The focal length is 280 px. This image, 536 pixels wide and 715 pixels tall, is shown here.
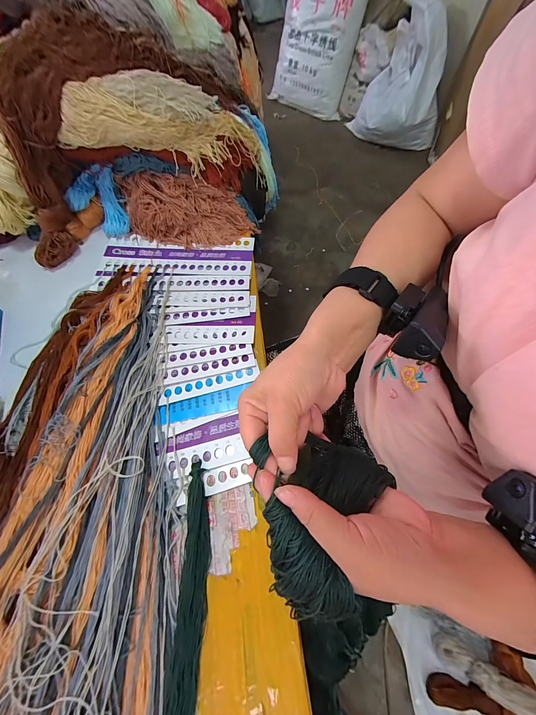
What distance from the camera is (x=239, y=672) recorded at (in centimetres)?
25.1

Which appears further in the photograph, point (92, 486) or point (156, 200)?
point (156, 200)

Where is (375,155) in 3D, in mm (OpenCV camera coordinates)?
(498, -935, 1295)

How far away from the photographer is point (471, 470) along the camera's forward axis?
0.265 meters

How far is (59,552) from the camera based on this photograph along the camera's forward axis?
0.262 metres

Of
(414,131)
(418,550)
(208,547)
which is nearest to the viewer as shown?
(418,550)

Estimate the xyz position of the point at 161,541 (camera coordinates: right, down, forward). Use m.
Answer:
(-0.110, 0.191, 0.289)

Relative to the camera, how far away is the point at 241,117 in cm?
48.2

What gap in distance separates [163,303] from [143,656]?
0.383 meters

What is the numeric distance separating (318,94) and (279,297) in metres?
1.034

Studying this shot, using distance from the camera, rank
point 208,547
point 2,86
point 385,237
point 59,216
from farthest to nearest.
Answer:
1. point 59,216
2. point 2,86
3. point 208,547
4. point 385,237

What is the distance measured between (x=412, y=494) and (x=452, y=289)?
9.00 inches

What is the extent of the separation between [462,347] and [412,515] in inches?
5.04

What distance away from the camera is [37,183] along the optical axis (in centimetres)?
38.1

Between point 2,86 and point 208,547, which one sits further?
point 2,86

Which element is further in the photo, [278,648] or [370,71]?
[370,71]

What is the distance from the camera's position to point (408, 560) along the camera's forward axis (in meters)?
0.155

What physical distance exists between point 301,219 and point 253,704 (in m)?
1.329

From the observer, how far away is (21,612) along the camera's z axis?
24.6cm

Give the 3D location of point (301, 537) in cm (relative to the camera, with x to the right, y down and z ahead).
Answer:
(2.1, 11.1, 17.3)

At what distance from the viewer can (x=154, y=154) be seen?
15.58 inches

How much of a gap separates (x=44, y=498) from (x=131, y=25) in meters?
0.678

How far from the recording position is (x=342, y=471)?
20.3cm
